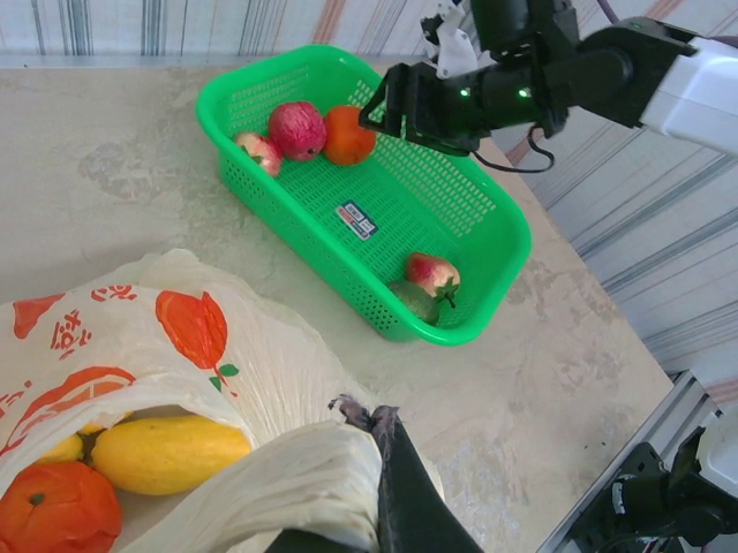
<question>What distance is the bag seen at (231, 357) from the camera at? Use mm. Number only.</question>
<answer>273</answer>
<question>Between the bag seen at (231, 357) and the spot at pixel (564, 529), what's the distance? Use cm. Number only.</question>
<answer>43.5</answer>
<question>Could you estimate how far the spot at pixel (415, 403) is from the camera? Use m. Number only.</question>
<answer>0.486</answer>
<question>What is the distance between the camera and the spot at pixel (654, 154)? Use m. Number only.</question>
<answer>0.685</answer>
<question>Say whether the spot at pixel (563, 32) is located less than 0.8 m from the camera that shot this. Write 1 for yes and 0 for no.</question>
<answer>1</answer>
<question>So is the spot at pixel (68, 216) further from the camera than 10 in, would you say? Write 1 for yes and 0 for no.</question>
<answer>1</answer>
